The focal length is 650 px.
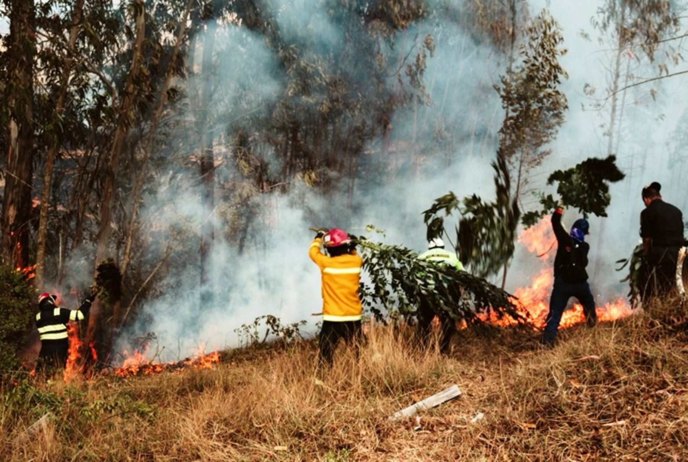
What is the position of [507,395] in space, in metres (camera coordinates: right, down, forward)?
(1.15, 1.16, 4.55)

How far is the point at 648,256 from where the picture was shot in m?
6.32

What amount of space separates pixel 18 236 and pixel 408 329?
712 cm

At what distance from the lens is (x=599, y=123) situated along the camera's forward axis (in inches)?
753

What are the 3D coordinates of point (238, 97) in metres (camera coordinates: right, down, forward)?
(-2.87, -3.63, 17.56)

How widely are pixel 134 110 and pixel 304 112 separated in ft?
15.0

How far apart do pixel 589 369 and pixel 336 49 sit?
15041mm

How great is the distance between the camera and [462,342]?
7.26 m

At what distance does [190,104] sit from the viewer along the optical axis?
17.6 metres

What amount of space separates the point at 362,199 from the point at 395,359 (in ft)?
45.9

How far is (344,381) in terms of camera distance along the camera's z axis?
5355mm

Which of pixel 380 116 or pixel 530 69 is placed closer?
pixel 530 69

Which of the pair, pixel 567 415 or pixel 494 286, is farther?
pixel 494 286

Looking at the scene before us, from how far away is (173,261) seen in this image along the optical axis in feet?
59.0

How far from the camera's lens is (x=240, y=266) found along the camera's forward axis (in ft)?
60.0

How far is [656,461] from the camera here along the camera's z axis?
360 centimetres

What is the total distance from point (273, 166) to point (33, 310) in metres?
9.09

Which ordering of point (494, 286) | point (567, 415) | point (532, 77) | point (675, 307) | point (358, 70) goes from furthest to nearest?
point (358, 70)
point (532, 77)
point (494, 286)
point (675, 307)
point (567, 415)

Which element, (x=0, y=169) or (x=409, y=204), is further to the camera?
(x=409, y=204)

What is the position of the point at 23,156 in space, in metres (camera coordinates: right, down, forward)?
(-5.32, -1.23, 10.75)

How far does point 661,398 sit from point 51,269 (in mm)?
14287

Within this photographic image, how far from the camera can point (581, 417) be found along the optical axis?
4102 mm

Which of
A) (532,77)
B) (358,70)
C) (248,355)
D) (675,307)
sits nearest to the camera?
(675,307)
